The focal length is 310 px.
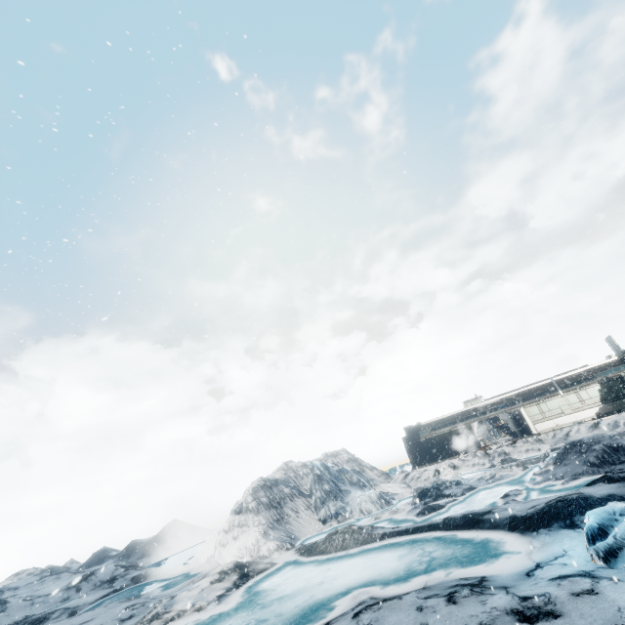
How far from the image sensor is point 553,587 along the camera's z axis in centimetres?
756

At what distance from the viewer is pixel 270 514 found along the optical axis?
1044 inches

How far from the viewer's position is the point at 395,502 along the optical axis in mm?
26906

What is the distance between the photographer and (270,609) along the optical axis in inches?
535

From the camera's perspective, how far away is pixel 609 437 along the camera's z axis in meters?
18.0

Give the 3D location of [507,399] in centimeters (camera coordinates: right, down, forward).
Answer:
(2264, 1016, 3631)

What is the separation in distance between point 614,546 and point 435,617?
515cm

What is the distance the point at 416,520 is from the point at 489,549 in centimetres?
786

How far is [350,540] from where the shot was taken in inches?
714

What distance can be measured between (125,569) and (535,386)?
165 ft

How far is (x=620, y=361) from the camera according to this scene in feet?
103

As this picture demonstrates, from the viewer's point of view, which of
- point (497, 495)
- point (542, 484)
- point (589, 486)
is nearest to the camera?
point (589, 486)

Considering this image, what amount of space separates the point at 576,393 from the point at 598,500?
25.1m

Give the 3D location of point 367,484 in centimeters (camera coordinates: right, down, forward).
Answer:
(556, 1737, 3150)

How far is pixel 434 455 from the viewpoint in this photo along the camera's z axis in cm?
3753

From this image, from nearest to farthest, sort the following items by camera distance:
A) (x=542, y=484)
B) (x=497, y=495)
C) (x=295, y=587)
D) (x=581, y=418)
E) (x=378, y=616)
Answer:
(x=378, y=616)
(x=295, y=587)
(x=542, y=484)
(x=497, y=495)
(x=581, y=418)

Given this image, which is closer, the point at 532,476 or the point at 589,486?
the point at 589,486

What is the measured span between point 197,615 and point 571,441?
23384 mm

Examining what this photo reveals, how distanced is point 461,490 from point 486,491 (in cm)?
161

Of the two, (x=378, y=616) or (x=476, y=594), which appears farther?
(x=378, y=616)

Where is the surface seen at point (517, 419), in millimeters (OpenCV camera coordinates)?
(21993, 11495, 33594)

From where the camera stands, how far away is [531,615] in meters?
6.95

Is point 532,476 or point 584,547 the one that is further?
point 532,476
